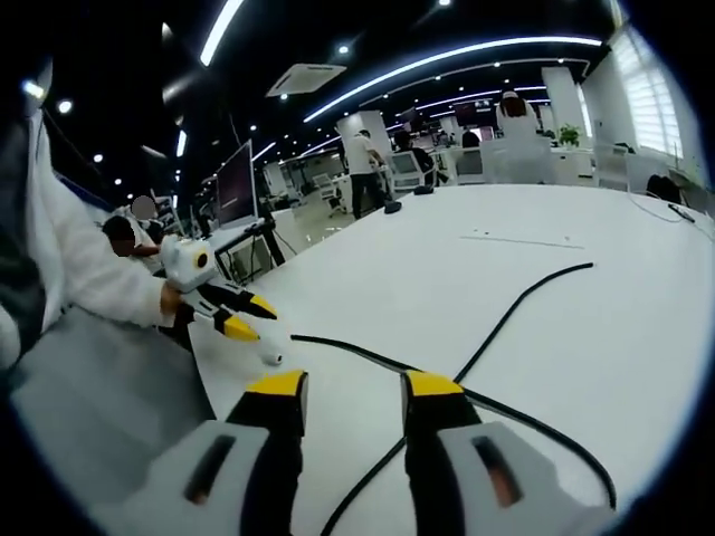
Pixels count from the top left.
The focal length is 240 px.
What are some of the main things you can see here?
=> Grippers, black cables, a white table, people, office chairs and a monitor
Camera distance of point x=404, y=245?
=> 0.6 m
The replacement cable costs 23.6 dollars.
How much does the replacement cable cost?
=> 23.6 dollars
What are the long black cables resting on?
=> They are lying on the white tabletop.
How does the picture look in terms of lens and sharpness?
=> It is a wide fisheye view with dark, curved edges, and it looks somewhat soft.
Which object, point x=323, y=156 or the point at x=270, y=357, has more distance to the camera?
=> point x=323, y=156
